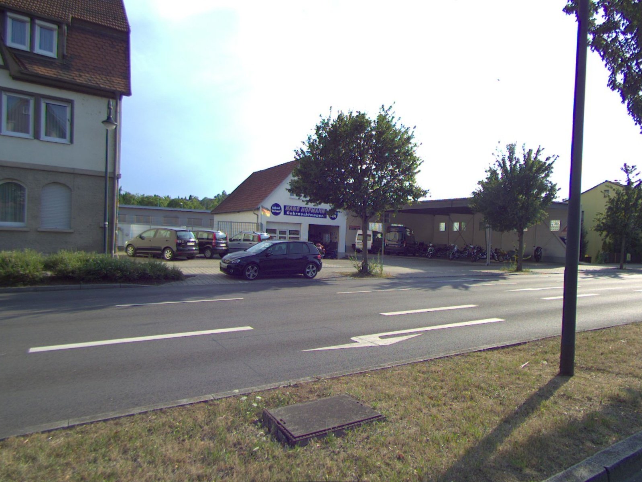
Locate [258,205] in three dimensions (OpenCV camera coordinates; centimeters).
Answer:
(-466, -257, 2969)

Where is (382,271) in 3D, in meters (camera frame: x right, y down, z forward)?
(2.90, 1.38, 18.48)

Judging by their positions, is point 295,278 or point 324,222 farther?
point 324,222

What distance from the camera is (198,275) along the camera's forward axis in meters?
14.5

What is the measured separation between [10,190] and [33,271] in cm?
460

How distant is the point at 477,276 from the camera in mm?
17884

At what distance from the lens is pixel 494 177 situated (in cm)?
2295

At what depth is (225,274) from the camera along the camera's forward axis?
49.7ft

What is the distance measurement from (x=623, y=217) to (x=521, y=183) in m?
15.0

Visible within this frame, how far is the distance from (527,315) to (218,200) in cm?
3443

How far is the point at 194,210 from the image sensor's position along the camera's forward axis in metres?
51.9

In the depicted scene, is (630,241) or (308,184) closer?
(308,184)

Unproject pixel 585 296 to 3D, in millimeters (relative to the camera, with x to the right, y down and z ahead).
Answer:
(7784, 1568, 11548)

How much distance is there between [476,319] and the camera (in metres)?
7.82

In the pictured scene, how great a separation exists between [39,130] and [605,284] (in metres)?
21.9

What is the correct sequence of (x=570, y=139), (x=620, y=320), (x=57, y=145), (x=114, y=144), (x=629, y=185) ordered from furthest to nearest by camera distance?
(x=629, y=185) > (x=114, y=144) > (x=57, y=145) > (x=620, y=320) > (x=570, y=139)

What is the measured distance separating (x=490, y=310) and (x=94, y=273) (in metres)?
11.3

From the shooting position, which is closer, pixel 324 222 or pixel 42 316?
pixel 42 316

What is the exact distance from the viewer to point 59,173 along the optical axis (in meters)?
14.5

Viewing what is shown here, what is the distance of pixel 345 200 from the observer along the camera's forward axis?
65.1 feet

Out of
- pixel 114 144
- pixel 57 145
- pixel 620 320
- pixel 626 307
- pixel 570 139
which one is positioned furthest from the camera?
pixel 114 144

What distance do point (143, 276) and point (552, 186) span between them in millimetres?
24432

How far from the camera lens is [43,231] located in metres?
14.3
